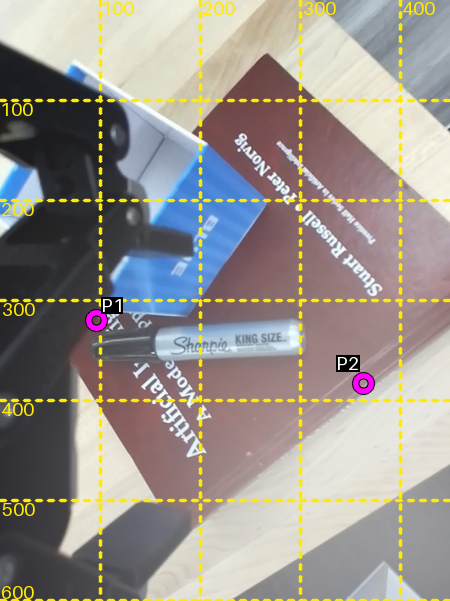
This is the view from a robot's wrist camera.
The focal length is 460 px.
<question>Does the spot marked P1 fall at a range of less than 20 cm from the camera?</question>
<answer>no</answer>
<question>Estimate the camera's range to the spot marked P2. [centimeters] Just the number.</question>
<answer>25.4</answer>
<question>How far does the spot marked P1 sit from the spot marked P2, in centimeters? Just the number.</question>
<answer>18.4</answer>
